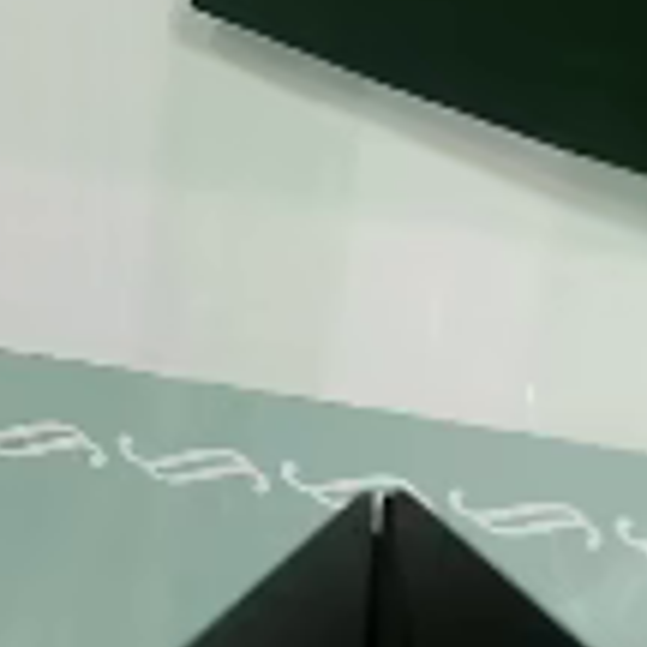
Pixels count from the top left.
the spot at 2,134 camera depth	29.1 cm.
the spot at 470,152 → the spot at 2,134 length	9.8 cm.
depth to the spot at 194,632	32.1 cm.
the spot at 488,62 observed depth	26.8 cm.
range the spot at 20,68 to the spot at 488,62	9.7 cm.
